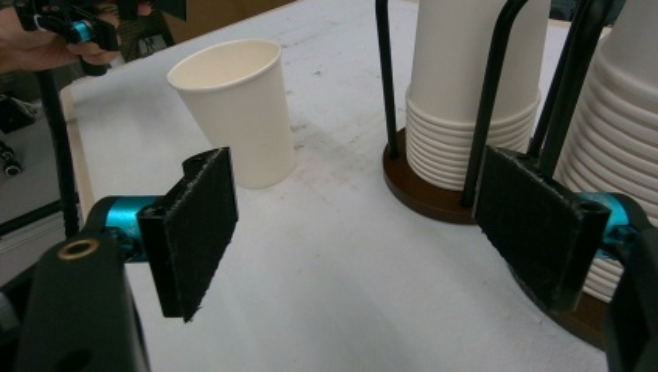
Figure out the length of the white paper cup @ (x=238, y=112). Report lengths in millimeters. Answer in a sentence. Answer: That's around 105 mm.
How wide must the gripper open to fit around the white paper cup @ (x=238, y=112), in millimeters? Tell me briefly. Answer: Just about 60 mm.
At what distance from the camera does the white paper cup @ (x=238, y=112) appear, in millimeters? Tell me briefly. Answer: About 208 mm.
